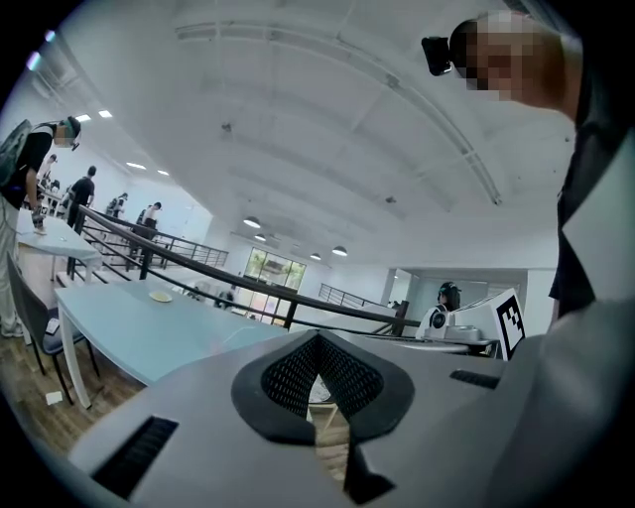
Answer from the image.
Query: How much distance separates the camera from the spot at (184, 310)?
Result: 74.5 cm
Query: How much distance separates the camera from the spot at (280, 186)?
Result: 444.1 cm
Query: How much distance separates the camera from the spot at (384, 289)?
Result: 449.5 cm
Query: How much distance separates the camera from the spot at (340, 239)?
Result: 666.8 cm
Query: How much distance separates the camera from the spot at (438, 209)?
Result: 317.3 cm
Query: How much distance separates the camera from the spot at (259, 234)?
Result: 679.5 cm
